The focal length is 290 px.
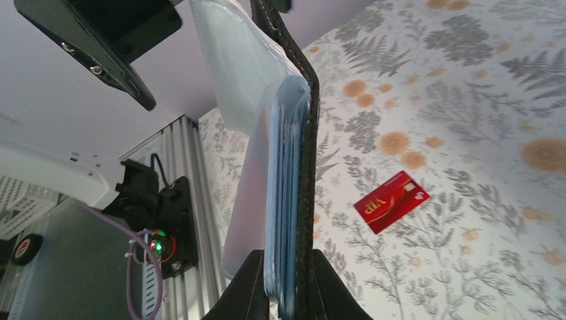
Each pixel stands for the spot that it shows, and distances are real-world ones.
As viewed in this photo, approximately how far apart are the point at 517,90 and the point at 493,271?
248mm

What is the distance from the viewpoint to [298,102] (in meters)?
0.08

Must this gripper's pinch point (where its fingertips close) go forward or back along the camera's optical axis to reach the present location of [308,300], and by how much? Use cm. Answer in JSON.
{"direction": "back", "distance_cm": 3.5}

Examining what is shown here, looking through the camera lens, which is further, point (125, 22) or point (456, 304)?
point (456, 304)

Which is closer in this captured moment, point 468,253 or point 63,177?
point 468,253

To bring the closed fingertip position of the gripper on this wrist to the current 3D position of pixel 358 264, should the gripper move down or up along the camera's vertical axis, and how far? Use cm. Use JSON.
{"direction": "down", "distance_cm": 9.4}

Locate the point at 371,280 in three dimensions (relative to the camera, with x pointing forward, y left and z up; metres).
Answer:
(0.343, -0.105, -0.142)

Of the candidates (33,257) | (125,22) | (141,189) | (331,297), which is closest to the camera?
(331,297)

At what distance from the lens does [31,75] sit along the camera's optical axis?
1.875 feet

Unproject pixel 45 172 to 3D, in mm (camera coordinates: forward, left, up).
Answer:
(353, 297, -12)

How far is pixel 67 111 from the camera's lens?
2.104 ft

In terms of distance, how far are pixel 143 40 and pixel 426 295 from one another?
0.36 meters

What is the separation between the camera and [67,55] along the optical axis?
566 mm

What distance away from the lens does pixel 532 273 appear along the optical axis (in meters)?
0.28

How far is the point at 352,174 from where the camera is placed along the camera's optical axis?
43.0cm

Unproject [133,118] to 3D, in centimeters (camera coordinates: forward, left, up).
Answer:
(70.4, 37.3, 10.9)

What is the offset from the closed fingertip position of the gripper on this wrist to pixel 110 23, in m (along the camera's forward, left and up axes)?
(0.091, 0.116, 0.126)

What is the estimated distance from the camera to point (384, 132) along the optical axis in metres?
0.44

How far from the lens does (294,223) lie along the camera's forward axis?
7.0cm

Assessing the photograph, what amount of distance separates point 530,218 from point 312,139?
1.154 ft

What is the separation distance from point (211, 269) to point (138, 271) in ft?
0.55

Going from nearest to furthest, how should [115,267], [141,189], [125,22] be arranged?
1. [125,22]
2. [141,189]
3. [115,267]

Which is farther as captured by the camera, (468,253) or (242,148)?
(242,148)

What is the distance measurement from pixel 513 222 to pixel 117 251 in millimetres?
655

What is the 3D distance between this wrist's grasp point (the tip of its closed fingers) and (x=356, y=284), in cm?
29.1

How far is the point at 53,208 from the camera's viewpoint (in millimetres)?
788

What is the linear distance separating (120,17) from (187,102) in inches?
21.60
